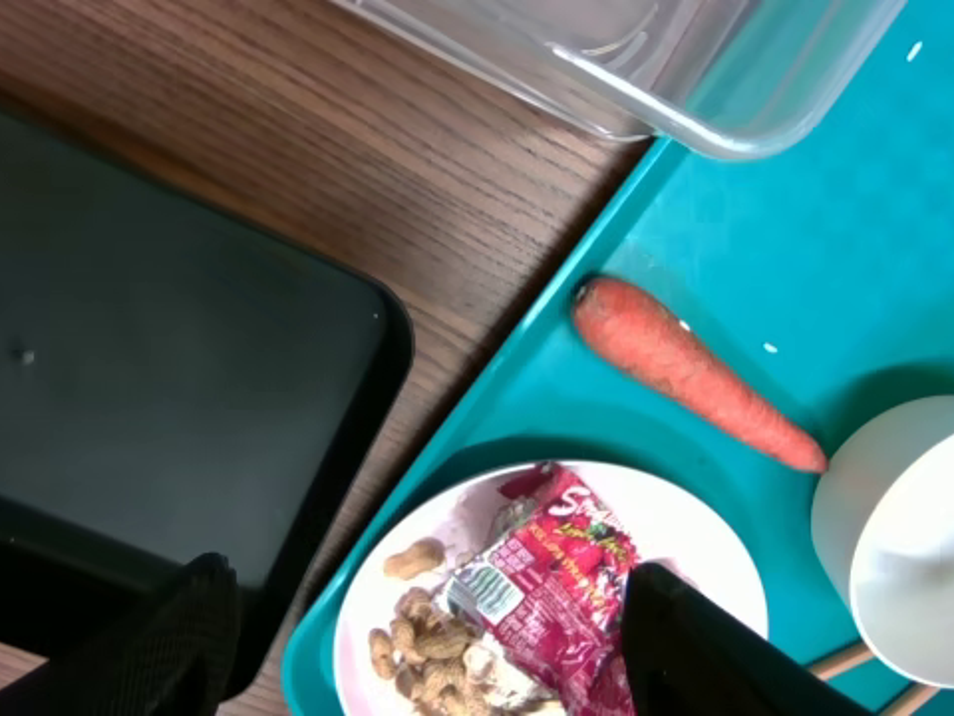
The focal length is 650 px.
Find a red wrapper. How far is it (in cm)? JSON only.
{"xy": [539, 589], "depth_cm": 26.0}
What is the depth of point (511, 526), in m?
0.247
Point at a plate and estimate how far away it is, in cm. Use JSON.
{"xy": [680, 534], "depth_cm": 26.8}
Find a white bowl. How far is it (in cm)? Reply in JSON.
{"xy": [941, 494], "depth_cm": 28.0}
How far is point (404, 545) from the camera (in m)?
0.274
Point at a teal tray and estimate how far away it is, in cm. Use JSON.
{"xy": [857, 257], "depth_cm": 25.2}
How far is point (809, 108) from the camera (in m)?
0.137
